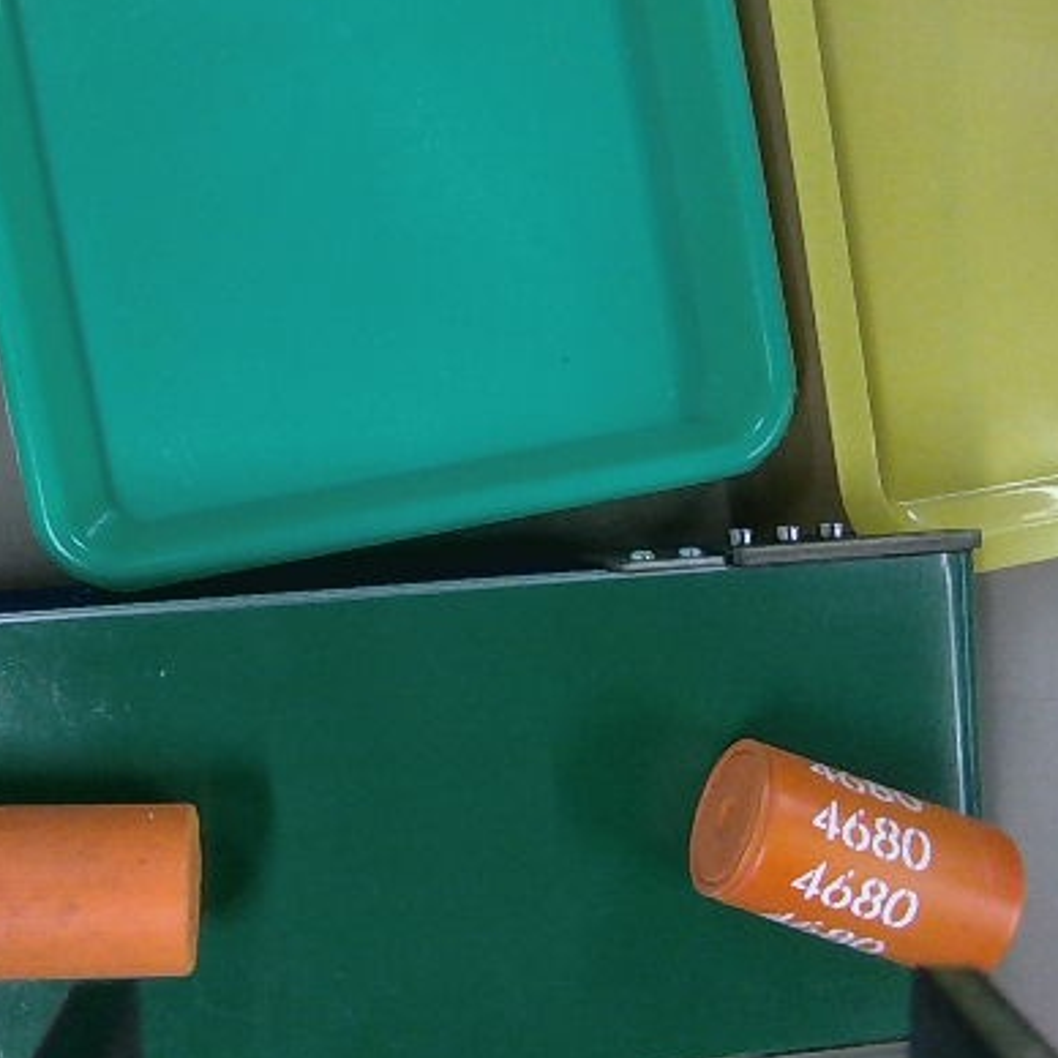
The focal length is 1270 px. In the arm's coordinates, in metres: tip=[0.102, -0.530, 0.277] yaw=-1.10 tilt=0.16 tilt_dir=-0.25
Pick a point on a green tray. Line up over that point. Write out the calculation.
Green tray: pixel (372, 211)
Spot straight below the gripper: (390, 751)
Offset right in the picture ≈ 0.001 m
Offset up in the picture ≈ 0.172 m
Picture right, in the arm's axes = (cos(yaw), sin(yaw)) = (cos(-1.10), sin(-1.10)) = (0.454, -0.891)
Picture up, in the arm's axes = (-sin(yaw), cos(yaw)) = (0.891, 0.454)
Move = offset right × picture right + offset up × picture up = 0.001 × (0.454, -0.891) + 0.172 × (0.891, 0.454) = (0.154, 0.077) m
New position = tip + move = (0.102, -0.530) + (0.154, 0.077) = (0.256, -0.453) m
Distance to move = √(0.154² + 0.077²) = 0.172 m
Lined up already (within 0.02 m)? 0.172 ≥ 0.02, so no
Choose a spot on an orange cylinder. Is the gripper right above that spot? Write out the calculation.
Orange cylinder: pixel (873, 871)
Spot straight below the gripper: (390, 751)
Offset right in the picture ≈ 0.127 m
Offset up in the picture ≈ -0.031 m
Picture right, in the arm's axes = (cos(yaw), sin(yaw)) = (cos(-1.10), sin(-1.10)) = (0.454, -0.891)
Picture up, in the arm's axes = (-sin(yaw), cos(yaw)) = (0.891, 0.454)
Move = offset right × picture right + offset up × picture up = 0.127 × (0.454, -0.891) + (-0.031) × (0.891, 0.454) = (0.030, -0.127) m
New position = tip + move = (0.102, -0.530) + (0.030, -0.127) = (0.132, -0.657) m
Distance to move = √(0.030² + (-0.127)²) = 0.130 m
Lined up (within 0.02 m)? 0.130 ≥ 0.02, so no
